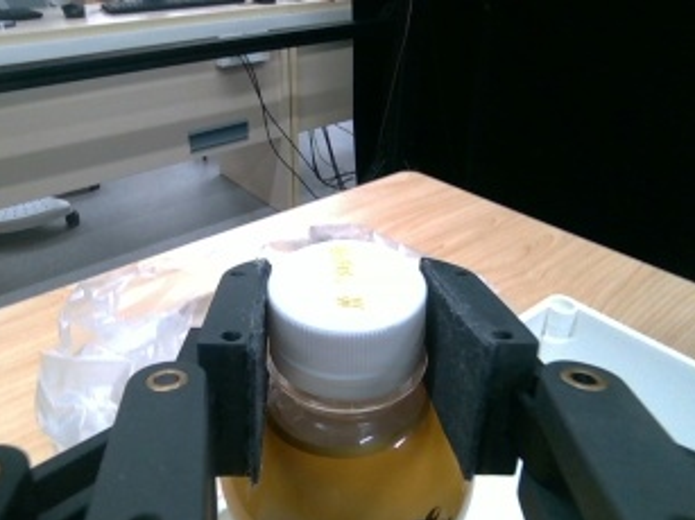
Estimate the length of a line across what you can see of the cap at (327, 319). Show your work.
Real size ≈ 2.7 cm
Edges: (270, 319), (424, 319)
Size in pixels = 424 − 270 = 154 px
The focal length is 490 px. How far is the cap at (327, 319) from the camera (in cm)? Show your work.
Distance from the camera = focal length × real size / size in pixels = 490 × 2.7 / 154 = 8.6 cm
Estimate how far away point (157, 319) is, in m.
0.359
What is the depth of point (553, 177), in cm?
140.3
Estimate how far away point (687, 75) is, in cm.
106.0
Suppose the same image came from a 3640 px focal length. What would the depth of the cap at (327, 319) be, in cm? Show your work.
Distance from the camera = focal length × real size / size in pixels = 3640 × 2.7 / 154 = 63.8 cm
